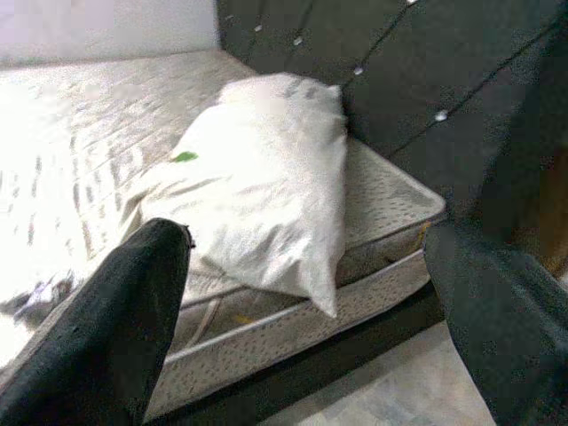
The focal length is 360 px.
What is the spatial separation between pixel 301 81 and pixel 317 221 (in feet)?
1.428

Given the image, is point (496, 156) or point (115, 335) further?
point (496, 156)

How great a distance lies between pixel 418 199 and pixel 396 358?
43.1 centimetres

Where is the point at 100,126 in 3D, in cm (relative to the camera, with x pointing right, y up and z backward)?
(-49.8, 22.9, -98.3)

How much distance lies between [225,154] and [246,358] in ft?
1.112

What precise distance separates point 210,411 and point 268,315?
240mm

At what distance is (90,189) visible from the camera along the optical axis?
742mm

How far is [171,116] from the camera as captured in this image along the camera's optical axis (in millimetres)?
1043

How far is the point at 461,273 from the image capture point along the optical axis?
0.085 m

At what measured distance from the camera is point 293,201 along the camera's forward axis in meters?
0.518

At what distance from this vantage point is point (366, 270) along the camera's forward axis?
25.74 inches

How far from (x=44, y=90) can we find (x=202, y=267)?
1.044 metres

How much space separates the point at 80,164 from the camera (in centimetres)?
82.2

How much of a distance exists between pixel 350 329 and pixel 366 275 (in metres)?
0.162

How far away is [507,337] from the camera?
0.229 ft

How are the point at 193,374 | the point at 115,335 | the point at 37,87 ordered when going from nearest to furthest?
the point at 115,335 → the point at 193,374 → the point at 37,87

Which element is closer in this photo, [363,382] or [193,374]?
[193,374]

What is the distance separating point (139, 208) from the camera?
1.827 ft

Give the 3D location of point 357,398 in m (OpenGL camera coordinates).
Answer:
(0.171, -0.436, -0.840)

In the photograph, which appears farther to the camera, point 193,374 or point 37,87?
point 37,87

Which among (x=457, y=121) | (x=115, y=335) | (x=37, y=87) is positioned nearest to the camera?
(x=115, y=335)

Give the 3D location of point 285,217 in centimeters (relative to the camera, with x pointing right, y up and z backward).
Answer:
(0.2, -1.0, -51.1)

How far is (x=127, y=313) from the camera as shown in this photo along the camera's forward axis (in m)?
0.064
